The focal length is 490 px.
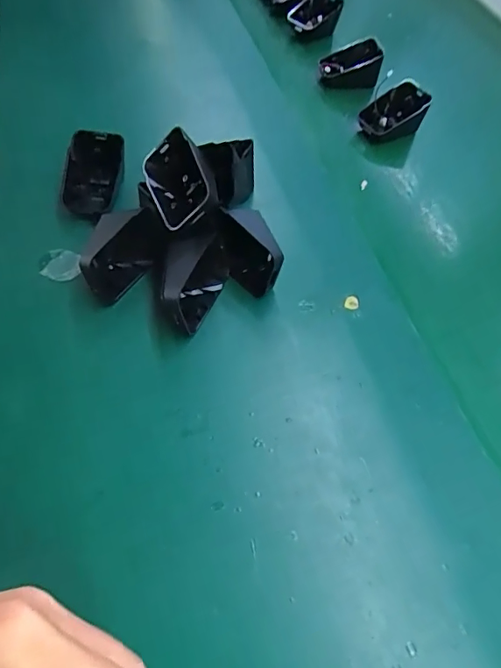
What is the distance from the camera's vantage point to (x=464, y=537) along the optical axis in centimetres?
27.7

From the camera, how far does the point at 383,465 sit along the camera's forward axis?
0.981 feet

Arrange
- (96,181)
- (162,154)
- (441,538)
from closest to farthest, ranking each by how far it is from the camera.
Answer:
(441,538), (162,154), (96,181)

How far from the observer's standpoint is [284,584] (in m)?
0.26

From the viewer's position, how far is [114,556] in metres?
0.26

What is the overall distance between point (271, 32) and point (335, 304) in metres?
0.44

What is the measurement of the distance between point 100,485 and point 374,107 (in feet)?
1.45

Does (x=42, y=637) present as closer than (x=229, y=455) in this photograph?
Yes

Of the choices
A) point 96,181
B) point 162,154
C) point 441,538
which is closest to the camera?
point 441,538

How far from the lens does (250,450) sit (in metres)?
0.30

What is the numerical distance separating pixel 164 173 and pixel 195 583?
268 millimetres

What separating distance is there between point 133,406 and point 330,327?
14.9cm

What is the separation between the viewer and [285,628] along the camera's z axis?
0.25 meters

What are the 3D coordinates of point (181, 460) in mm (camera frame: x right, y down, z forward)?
(-41, 76, 296)

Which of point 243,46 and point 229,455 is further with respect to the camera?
point 243,46

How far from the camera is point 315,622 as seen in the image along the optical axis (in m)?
0.25

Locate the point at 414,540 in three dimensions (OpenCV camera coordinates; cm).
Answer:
(9.2, 11.6, 27.5)

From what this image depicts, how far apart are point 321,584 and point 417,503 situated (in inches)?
2.91

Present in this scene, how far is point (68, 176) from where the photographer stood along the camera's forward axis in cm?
40.6

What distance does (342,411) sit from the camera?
31.8cm

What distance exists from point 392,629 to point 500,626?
5.7cm

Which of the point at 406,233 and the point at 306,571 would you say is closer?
the point at 306,571

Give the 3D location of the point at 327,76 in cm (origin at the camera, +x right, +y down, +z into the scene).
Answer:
(8.5, -28.5, 54.2)
